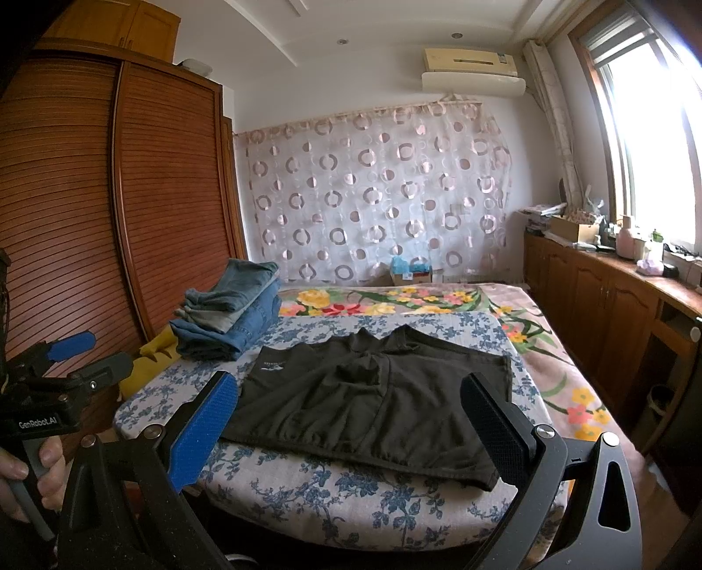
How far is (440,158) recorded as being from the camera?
1813 mm

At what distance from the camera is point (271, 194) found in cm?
220.5

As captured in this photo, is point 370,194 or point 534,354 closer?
point 534,354

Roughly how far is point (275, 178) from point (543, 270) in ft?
7.290

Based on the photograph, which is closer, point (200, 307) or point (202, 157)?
point (200, 307)

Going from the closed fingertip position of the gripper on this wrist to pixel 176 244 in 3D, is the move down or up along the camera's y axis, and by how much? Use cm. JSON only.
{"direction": "up", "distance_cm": 29.1}

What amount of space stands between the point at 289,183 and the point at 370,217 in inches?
29.32

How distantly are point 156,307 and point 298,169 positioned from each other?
5.441ft

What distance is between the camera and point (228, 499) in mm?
200

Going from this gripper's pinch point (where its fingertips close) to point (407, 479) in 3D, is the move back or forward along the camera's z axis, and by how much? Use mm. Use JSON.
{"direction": "forward", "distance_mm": 74}

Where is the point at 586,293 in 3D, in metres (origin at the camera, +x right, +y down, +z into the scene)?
(1.299, -0.057, 1.099)

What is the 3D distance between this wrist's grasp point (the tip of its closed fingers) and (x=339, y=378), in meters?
0.232

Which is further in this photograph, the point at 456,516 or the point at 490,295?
the point at 490,295

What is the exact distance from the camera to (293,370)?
0.387 m

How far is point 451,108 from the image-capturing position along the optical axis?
1.645 meters

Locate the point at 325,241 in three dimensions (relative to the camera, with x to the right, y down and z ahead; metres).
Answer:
(-0.180, -0.506, 2.233)

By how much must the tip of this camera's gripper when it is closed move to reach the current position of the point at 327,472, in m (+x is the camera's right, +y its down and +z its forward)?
(-0.019, 0.117, 0.090)

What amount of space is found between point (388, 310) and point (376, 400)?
0.921 m

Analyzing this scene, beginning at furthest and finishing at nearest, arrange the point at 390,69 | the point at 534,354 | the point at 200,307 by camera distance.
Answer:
the point at 390,69, the point at 534,354, the point at 200,307

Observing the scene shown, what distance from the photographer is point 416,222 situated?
80.24 inches

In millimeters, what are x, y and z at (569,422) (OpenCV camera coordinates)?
(540, 289, 472)

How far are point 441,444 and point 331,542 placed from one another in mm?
136

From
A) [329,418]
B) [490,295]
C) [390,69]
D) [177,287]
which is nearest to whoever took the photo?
[329,418]

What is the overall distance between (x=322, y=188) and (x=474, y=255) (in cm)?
131.3

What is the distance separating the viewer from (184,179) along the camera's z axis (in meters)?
1.014

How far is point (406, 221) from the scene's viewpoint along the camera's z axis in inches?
80.81

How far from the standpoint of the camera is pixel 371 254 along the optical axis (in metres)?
2.188
